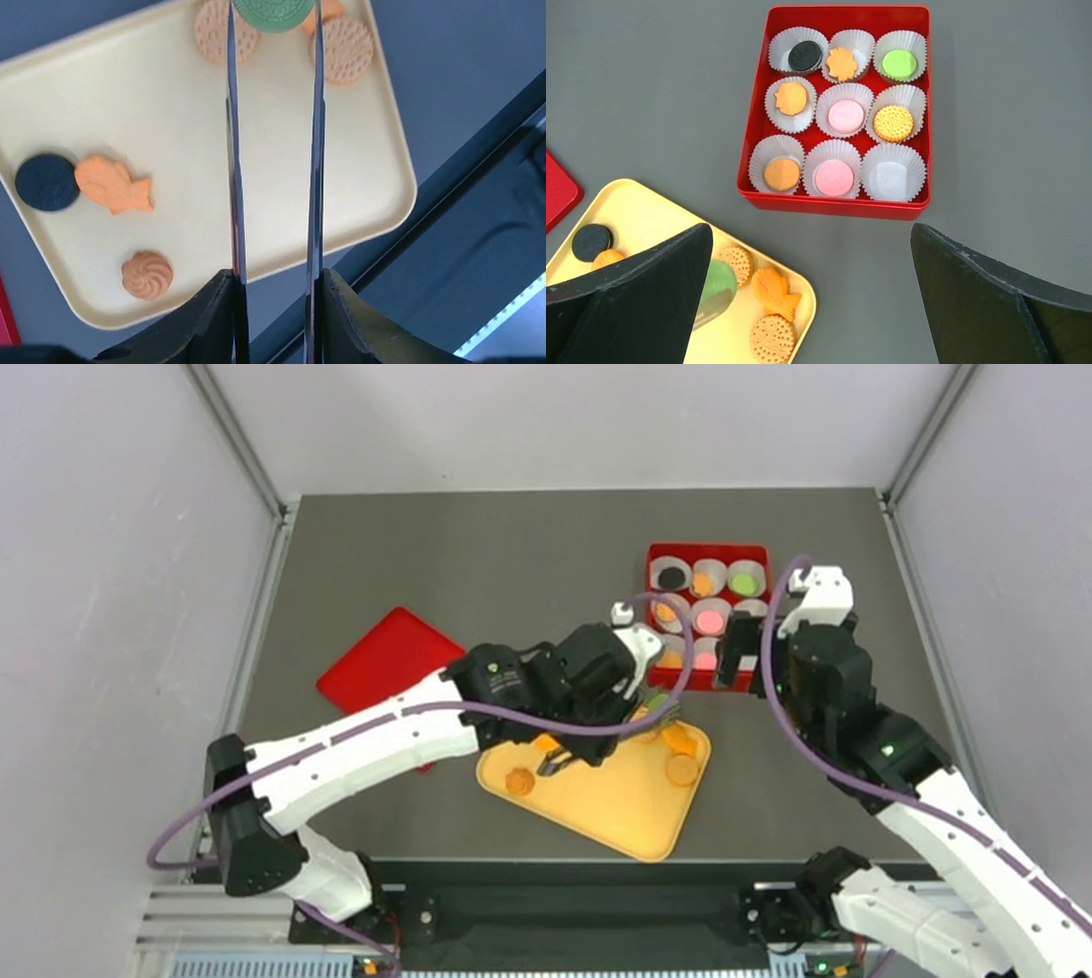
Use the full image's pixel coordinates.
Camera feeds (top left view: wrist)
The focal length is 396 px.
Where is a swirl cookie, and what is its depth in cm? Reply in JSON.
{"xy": [147, 274], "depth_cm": 33.0}
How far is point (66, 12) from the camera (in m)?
0.29
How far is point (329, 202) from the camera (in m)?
0.34
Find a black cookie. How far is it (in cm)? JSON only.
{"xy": [48, 180], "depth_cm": 30.4}
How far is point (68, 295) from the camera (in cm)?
33.4
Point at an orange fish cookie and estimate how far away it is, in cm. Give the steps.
Location: (113, 184)
Edge pixels: (76, 165), (152, 206)
Apparent size = √((152 - 76)² + (206 - 165)²) = 86 px
Actual size ≈ 6.4 cm
Depth = focal length · actual size / apparent size = 396 · 6.4 / 86 = 29.5 cm
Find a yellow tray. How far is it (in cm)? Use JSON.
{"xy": [250, 167], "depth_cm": 32.6}
